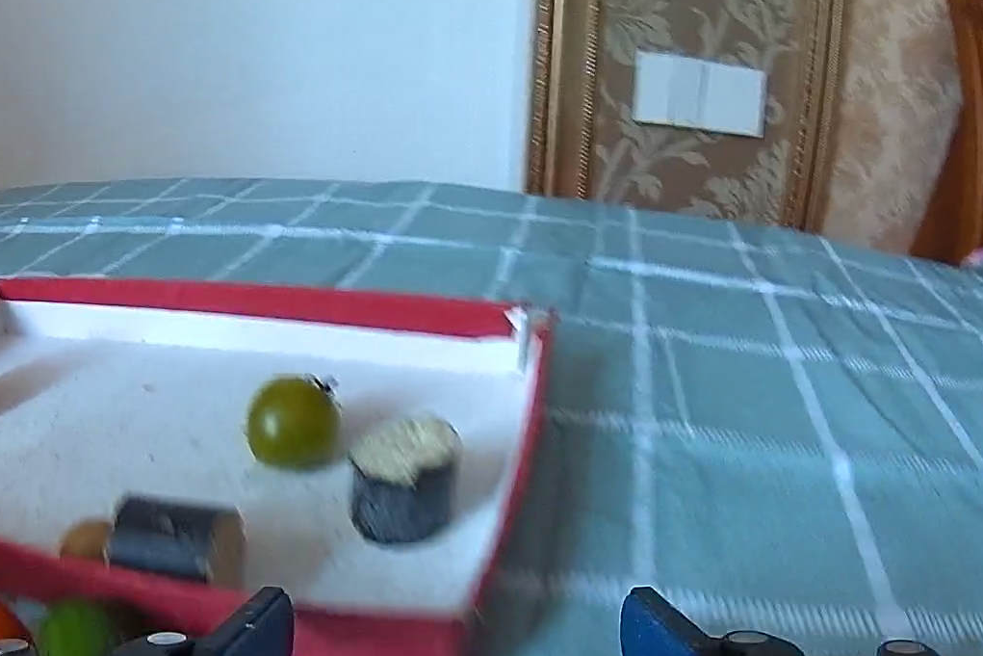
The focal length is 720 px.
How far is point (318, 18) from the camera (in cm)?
78.6
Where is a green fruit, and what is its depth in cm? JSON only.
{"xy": [291, 419], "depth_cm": 25.4}
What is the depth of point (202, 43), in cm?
79.0
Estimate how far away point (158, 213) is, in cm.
57.7
